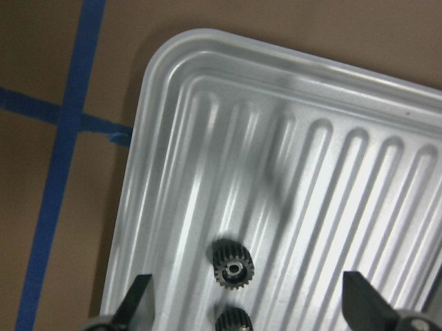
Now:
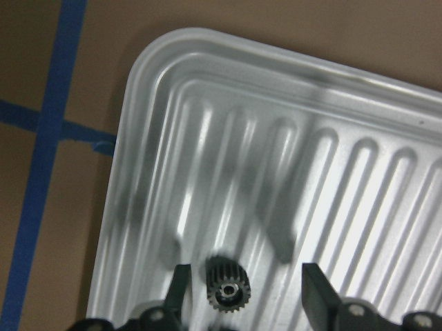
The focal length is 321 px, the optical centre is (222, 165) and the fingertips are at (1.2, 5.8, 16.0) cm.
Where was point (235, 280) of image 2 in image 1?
[239, 259]
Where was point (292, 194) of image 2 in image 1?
[291, 180]
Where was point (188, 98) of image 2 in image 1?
[196, 93]
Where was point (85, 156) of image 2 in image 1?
[103, 146]
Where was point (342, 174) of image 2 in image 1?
[336, 161]
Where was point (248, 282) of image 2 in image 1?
[251, 261]
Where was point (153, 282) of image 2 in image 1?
[164, 263]
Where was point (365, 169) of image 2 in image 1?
[357, 156]
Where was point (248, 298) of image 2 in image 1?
[251, 276]
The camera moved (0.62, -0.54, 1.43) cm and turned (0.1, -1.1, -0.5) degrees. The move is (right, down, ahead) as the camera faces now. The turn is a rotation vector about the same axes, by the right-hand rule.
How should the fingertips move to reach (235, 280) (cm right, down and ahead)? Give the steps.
Match in image 1: (239, 259)
Lens distortion: small
With the camera's turn undone = (239, 259) rotated by (-0.1, 1.1, 0.5) degrees = (244, 260)
Shift in y = 260 − 280 = -20 px
Pixels from centre = 260 − 165 = 95 px
Depth = (focal length × move down − pixels from centre × move ahead) ÷ shift = (321 × (-0.54) − 95 × 1.43) ÷ (-20) = (-173.34 − 135.85) ÷ (-20) = -309.19 ÷ (-20) = 15.5 cm
Right of the camera = (x − centre x) × depth ÷ focal length = (235 − 222) × 15.5 ÷ 321 = 0.6 cm
Down from the camera = (y − centre y) × depth ÷ focal length = (280 − 165) × 15.5 ÷ 321 = 5.6 cm
From the fingertips = (right, down, depth) − fingertips = (0.6, 5.6, 15.5) − (1.2, 5.8, 16.0) = (-0.6, -0.2, -0.5) cm
Between the fingers? yes
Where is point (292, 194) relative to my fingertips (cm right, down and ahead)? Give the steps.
Match in image 1: (291, 180)
Lens distortion: small
With the camera's turn undone = (291, 180) rotated by (-0.1, 1.1, 0.5) degrees = (297, 181)
Shift in y = 181 − 194 = -13 px
Pixels from centre = 181 − 165 = 16 px
Depth = (focal length × move down − pixels from centre × move ahead) ÷ shift = (321 × (-0.54) − 16 × 1.43) ÷ (-13) = (-173.34 − 22.88) ÷ (-13) = -196.22 ÷ (-13) = 15.1 cm
Right of the camera = (x − centre x) × depth ÷ focal length = (292 − 222) × 15.1 ÷ 321 = 3.3 cm
Down from the camera = (y − centre y) × depth ÷ focal length = (194 − 165) × 15.1 ÷ 321 = 1.4 cm
From the fingertips = (right, down, depth) − fingertips = (3.3, 1.4, 15.1) − (1.2, 5.8, 16.0) = (2.1, -4.4, -0.9) cm
Between the fingers? no
